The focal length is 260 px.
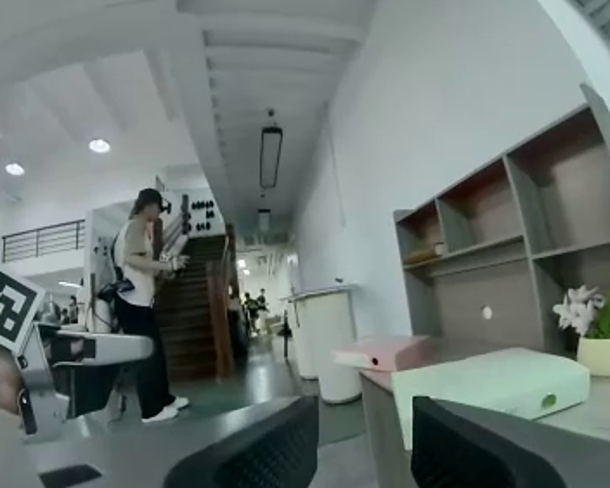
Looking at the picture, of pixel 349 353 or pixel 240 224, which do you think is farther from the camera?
pixel 240 224

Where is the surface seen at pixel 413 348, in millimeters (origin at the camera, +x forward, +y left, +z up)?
(743, -337, -334)

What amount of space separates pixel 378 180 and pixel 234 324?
3162 mm

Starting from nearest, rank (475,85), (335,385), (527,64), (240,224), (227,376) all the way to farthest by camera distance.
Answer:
(527,64)
(475,85)
(335,385)
(227,376)
(240,224)

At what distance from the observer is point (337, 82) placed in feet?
7.38

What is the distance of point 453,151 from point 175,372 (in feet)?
11.14

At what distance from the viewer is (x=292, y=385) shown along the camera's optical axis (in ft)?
6.78

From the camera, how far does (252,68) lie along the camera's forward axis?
2036mm

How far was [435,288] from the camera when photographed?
3.371ft

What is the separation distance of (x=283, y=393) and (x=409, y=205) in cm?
165.9

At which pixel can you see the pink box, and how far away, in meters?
(385, 350), 0.747 meters

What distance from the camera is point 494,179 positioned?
677mm

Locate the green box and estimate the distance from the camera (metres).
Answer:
(493, 385), 0.305 metres

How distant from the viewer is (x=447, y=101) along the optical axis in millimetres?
892

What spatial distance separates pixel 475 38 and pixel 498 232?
719 mm

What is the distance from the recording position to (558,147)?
0.46 metres

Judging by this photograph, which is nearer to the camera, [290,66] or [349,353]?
[349,353]

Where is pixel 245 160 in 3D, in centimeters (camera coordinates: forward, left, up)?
(335.4, 77.2, 106.2)

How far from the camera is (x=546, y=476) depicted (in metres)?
0.03
